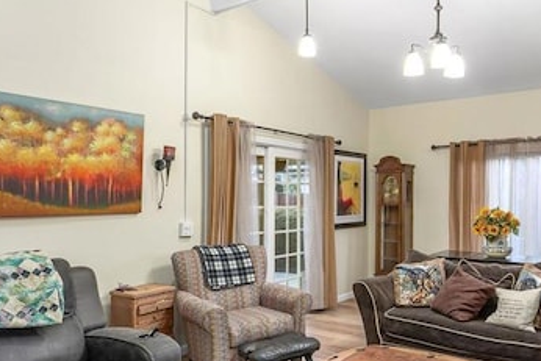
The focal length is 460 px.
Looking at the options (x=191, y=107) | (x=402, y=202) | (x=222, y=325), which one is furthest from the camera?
(x=402, y=202)

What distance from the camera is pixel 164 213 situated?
3.94 meters

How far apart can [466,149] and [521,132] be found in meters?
0.63

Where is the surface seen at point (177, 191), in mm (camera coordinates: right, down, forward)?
(-746, 98, 4019)

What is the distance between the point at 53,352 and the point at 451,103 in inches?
189

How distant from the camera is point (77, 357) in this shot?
2.68m

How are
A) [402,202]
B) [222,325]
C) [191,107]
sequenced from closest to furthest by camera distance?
[222,325] < [191,107] < [402,202]

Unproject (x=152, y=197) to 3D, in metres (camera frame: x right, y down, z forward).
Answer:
(-0.91, 0.14, 3.85)

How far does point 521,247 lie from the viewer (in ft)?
15.9

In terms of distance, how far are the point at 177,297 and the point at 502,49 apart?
12.2ft

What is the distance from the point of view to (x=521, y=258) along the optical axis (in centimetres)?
484

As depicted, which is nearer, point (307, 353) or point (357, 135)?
point (307, 353)

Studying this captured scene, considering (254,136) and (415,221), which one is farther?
(415,221)

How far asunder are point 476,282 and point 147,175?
2734mm

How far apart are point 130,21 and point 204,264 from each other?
6.38 ft

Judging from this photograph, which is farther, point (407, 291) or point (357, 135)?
point (357, 135)

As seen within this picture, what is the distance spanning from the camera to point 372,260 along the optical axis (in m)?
6.08

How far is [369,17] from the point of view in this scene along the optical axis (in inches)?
169

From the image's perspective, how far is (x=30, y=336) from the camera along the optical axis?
2.58 meters

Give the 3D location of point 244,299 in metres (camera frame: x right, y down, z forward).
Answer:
(-0.19, 0.97, 3.78)

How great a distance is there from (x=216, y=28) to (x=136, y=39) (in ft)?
2.73

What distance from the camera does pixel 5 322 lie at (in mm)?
2498

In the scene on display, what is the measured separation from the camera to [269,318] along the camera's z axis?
3406 mm
